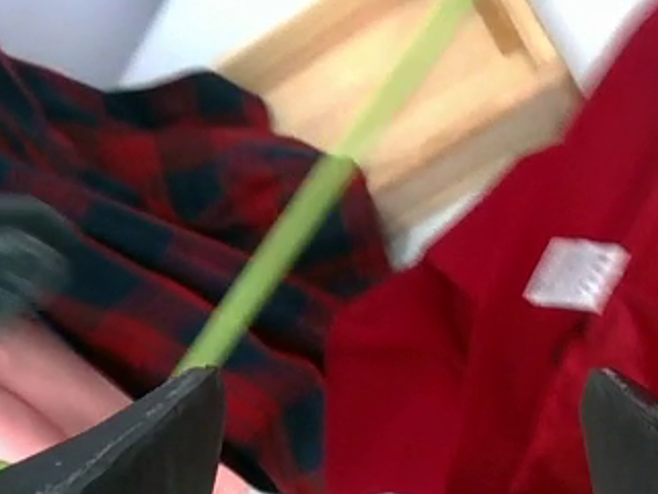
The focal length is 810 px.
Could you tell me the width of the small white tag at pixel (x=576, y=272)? 3cm
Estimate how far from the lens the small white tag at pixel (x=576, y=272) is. 32cm
